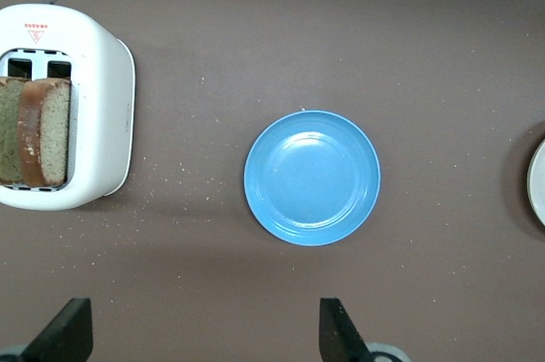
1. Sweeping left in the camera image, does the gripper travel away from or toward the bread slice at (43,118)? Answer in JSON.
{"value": "toward"}
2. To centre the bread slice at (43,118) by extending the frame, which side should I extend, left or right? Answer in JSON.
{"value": "left"}
